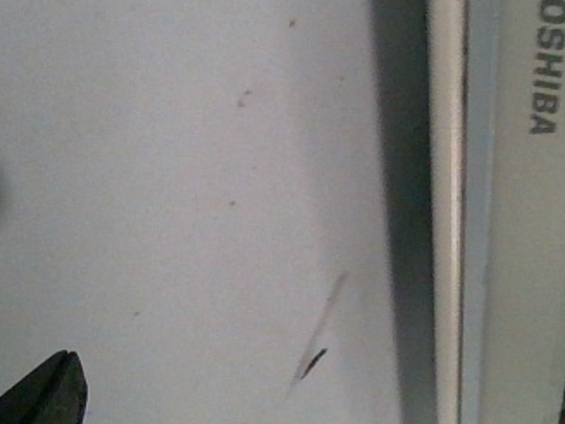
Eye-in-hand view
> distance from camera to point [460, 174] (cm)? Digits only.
19
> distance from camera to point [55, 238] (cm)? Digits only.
11
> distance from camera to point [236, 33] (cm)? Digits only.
14
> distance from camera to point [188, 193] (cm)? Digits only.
14
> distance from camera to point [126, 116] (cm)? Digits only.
12
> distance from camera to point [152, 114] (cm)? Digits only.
13
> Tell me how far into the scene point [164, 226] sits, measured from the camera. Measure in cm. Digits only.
14
